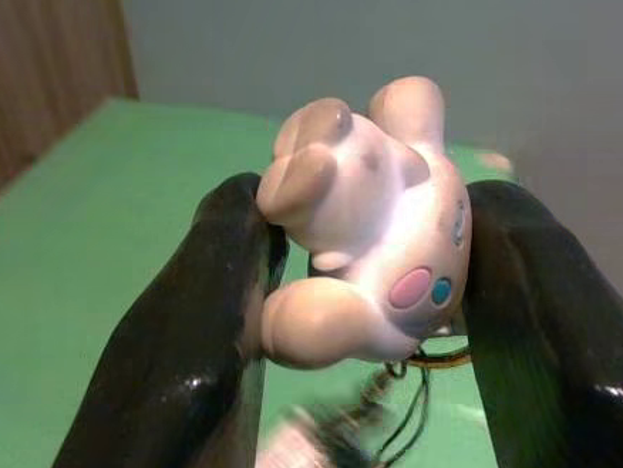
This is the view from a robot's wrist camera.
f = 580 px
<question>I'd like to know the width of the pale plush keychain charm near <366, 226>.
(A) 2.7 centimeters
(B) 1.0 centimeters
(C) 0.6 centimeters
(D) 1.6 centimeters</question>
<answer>(A)</answer>
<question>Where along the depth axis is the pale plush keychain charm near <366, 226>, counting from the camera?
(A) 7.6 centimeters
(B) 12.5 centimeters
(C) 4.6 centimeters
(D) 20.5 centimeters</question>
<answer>(A)</answer>
